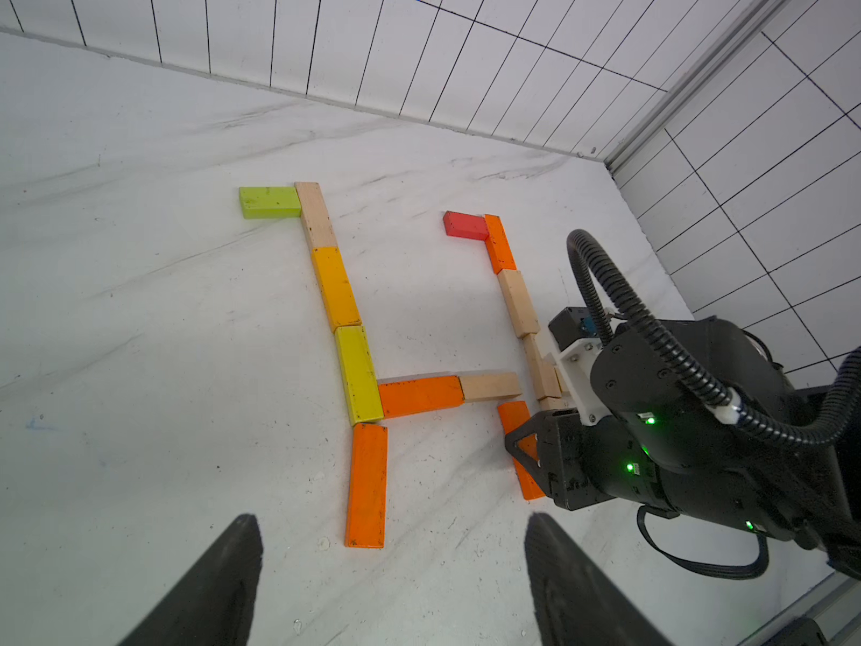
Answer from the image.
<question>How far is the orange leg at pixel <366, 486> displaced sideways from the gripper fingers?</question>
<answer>Left: 1.6cm</answer>
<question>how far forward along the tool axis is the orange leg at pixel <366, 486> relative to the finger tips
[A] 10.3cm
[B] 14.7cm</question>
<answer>B</answer>
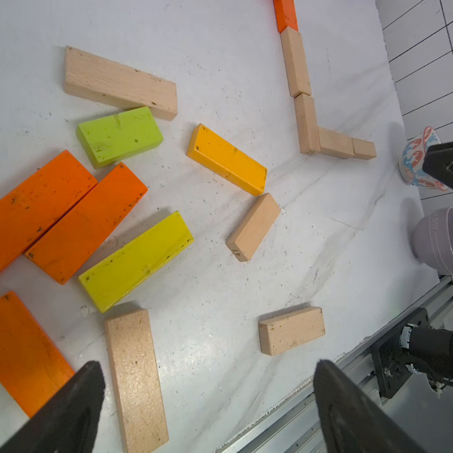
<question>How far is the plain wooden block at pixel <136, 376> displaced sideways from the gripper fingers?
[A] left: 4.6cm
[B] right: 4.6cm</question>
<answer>A</answer>
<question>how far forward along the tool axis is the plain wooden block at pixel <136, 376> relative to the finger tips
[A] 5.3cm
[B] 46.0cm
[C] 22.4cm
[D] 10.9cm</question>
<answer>A</answer>
